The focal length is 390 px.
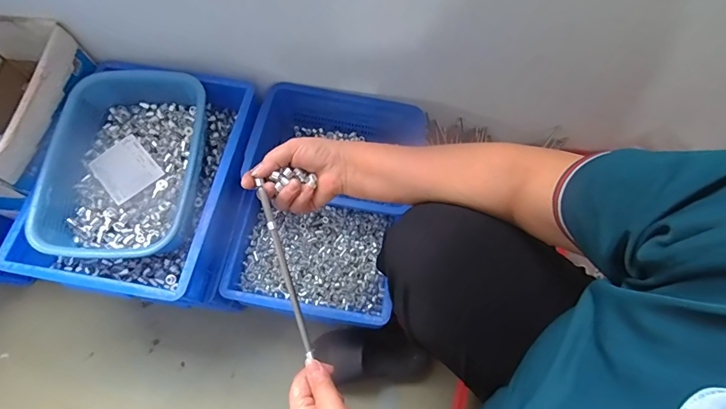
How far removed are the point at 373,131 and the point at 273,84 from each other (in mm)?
222

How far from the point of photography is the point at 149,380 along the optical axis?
0.832 m

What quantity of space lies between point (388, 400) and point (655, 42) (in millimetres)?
799

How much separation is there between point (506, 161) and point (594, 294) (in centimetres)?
17.6

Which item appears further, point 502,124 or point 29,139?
point 502,124

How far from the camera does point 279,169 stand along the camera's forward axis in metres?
0.459

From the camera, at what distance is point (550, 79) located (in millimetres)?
721

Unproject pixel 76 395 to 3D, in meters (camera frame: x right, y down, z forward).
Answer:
(-0.588, 0.391, 0.807)

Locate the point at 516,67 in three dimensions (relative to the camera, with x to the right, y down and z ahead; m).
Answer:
(0.275, -0.244, 0.705)

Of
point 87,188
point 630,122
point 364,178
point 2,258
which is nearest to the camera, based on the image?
point 364,178

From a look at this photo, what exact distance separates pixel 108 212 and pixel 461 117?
27.02 inches

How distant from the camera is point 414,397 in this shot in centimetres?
83.0

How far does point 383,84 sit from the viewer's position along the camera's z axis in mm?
765

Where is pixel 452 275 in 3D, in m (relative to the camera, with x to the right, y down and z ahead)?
(0.092, 0.073, 0.404)

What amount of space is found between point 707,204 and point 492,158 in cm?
21.0

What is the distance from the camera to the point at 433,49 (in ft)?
2.206

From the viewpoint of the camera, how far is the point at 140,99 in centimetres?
75.8

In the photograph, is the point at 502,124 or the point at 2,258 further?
the point at 502,124

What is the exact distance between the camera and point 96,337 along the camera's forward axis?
85.2 cm

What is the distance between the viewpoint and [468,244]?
403 mm

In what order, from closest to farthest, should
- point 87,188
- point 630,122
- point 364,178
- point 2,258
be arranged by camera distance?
point 364,178 < point 2,258 < point 87,188 < point 630,122

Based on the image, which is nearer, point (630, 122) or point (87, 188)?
point (87, 188)

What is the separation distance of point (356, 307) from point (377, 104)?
0.387m
